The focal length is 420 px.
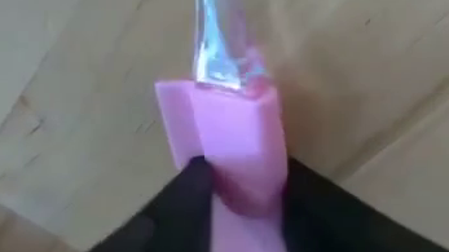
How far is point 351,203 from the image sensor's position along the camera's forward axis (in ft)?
0.262

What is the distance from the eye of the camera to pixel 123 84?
9.1 centimetres

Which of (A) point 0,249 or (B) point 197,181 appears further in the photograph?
(A) point 0,249

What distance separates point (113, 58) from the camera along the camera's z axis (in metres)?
0.088

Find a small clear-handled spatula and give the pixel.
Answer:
(224, 130)

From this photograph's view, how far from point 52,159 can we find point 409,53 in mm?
86

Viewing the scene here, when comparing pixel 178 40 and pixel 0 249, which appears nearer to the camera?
pixel 178 40

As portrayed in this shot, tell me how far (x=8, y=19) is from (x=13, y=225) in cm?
6.3

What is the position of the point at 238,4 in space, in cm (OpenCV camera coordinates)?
(0.3, -2.3, 7.8)

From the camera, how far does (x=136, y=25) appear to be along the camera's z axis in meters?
0.084

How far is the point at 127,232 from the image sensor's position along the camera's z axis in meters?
0.067

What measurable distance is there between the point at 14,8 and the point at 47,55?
11 millimetres

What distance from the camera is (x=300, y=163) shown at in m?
0.101

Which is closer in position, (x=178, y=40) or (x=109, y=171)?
(x=178, y=40)

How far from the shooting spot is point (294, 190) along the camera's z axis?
0.090 meters

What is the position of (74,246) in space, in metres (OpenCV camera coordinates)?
(-0.043, 0.035, 0.121)

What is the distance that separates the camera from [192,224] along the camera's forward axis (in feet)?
0.233
